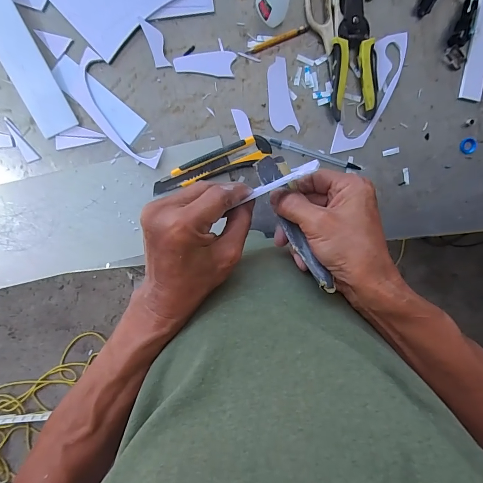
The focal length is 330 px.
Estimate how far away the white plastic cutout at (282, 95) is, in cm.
45.3
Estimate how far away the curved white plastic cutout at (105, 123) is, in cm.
43.8
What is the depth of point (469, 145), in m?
0.482
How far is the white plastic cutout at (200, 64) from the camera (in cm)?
44.0
